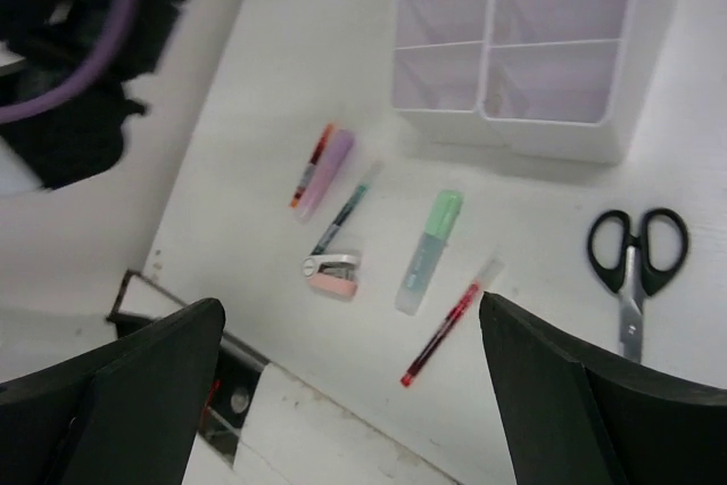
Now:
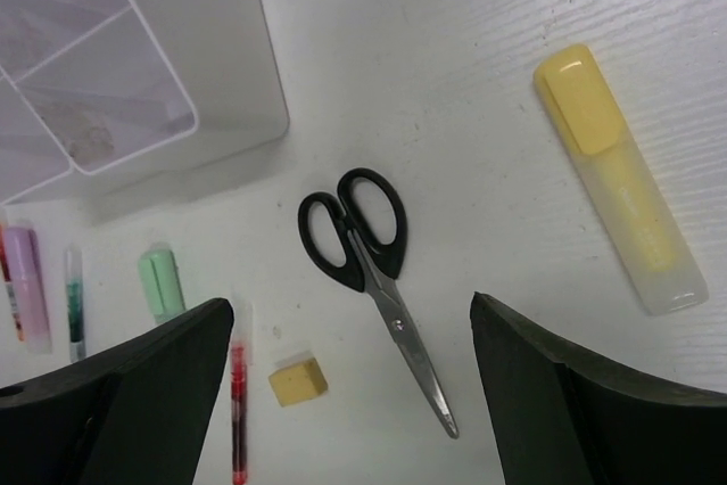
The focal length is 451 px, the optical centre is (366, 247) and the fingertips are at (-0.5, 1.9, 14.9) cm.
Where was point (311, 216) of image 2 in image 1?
[603, 225]
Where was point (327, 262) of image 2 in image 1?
[596, 261]
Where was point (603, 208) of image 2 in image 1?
out of view
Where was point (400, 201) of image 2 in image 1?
[687, 246]
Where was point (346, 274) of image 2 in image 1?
[610, 275]
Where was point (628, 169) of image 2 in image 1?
out of view
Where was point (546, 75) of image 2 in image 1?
out of view
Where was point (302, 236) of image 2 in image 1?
[588, 234]
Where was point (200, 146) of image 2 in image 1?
[572, 140]
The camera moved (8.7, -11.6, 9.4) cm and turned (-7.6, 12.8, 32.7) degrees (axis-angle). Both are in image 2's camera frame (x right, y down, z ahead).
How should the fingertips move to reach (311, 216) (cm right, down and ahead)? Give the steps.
In image 1: (603, 225)
Lens distortion: small
Without the rotation = (603, 225) rotated by (7.6, -12.8, -32.7) degrees = (434, 79)
Shift in y = 79 - 216 = -137 px
Pixels from centre = 79 - 247 = -168 px
Depth = (focal length * move down - pixels from centre * move ahead) / shift = (451 * (-11.6) - (-168) * 9.4) / (-137) = (-5231.6 - (-1579.2)) / (-137) = -3652.4 / (-137) = 26.7 cm
Right of the camera = (x - centre x) * depth / focal length = (311 - 366) * 26.7 / 451 = -3.3 cm
Down from the camera = (y - centre y) * depth / focal length = (216 - 247) * 26.7 / 451 = -1.8 cm
From the fingertips = (right, down, depth) - fingertips = (-3.3, -1.8, 26.7) - (-0.5, 1.9, 14.9) = (-2.8, -3.7, 11.8) cm
Would the fingertips close on that exact spot? no
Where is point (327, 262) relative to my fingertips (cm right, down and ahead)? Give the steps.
In image 1: (596, 261)
Lens distortion: small
Without the rotation = (596, 261) rotated by (7.6, -12.8, -32.7) degrees = (446, 113)
Shift in y = 113 - 262 = -149 px
Pixels from centre = 113 - 247 = -134 px
Depth = (focal length * move down - pixels from centre * move ahead) / shift = (451 * (-11.6) - (-134) * 9.4) / (-149) = (-5231.6 - (-1259.6)) / (-149) = -3972 / (-149) = 26.7 cm
Right of the camera = (x - centre x) * depth / focal length = (327 - 366) * 26.7 / 451 = -2.3 cm
Down from the camera = (y - centre y) * depth / focal length = (262 - 247) * 26.7 / 451 = 0.9 cm
From the fingertips = (right, down, depth) - fingertips = (-2.3, 0.9, 26.7) - (-0.5, 1.9, 14.9) = (-1.8, -1.0, 11.8) cm
Would the fingertips close on that exact spot? no
